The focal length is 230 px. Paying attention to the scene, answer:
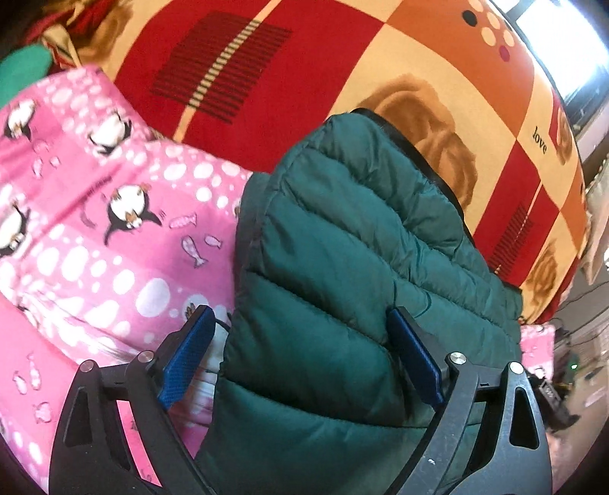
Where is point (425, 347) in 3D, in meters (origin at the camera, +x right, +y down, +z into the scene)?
(0.048, 0.037, 0.076)

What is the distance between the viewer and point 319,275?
0.093 metres

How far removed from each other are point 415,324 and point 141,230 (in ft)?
0.552

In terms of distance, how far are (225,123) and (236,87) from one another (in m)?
0.042

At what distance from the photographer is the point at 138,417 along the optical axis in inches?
1.58

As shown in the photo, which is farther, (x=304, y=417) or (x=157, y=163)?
(x=157, y=163)

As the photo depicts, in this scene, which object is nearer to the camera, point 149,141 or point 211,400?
point 211,400

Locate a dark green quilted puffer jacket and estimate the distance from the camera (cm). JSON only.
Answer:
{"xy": [342, 266], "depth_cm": 9.9}

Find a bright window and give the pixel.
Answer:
(563, 45)

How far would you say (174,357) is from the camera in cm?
7.0

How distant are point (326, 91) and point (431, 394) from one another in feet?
0.846

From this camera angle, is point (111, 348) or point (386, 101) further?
point (386, 101)

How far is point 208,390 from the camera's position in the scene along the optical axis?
0.322 feet

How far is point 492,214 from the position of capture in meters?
0.268

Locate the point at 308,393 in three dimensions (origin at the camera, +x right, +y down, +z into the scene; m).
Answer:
(0.003, 0.054, 0.076)

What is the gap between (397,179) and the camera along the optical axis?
5.13 inches

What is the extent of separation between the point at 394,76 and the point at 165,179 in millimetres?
257

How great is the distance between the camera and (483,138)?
0.220 meters

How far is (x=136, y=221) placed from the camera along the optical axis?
0.132 metres

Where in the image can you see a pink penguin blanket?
[95, 236]
